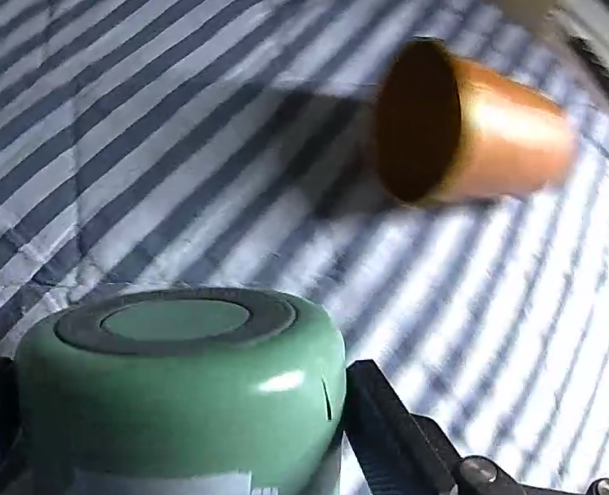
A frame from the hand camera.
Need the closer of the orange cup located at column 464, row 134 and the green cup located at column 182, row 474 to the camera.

the green cup

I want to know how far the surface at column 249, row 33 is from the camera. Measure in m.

0.264 m

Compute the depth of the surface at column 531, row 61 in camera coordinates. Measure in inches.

12.7 in

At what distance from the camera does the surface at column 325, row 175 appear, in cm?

23.7 cm

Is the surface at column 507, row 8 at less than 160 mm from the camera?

no

